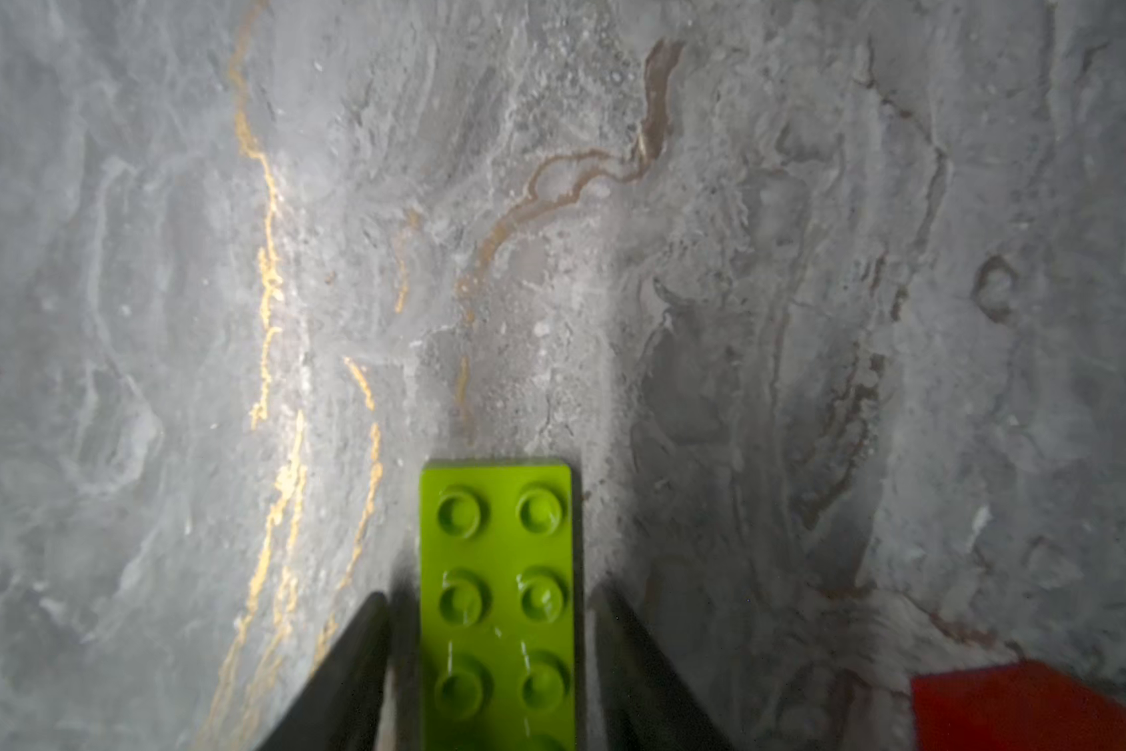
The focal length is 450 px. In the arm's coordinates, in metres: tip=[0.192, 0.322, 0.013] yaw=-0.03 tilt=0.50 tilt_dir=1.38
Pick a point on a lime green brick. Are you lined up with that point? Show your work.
Lime green brick: pixel (496, 515)
Going straight down, the gripper lands at: (499, 620)
Gap right in the picture ≈ -0.001 m
Gap up in the picture ≈ 0.020 m
Picture right, in the arm's axes = (cos(yaw), sin(yaw)) = (cos(-0.03), sin(-0.03)) = (1.000, -0.030)
Picture up, in the arm's axes = (-sin(yaw), cos(yaw)) = (0.030, 1.000)
Move = gap right · picture right + gap up · picture up = -0.001 · (1.000, -0.030) + 0.020 · (0.030, 1.000) = (0.000, 0.020) m
New position = tip + move = (0.192, 0.322) + (0.000, 0.020) = (0.192, 0.342) m
Length of the move = √(0.000² + 0.020²) = 0.02000 m
Lined up (within 0.02 m)? 0.02000 ≥ 0.02, so no
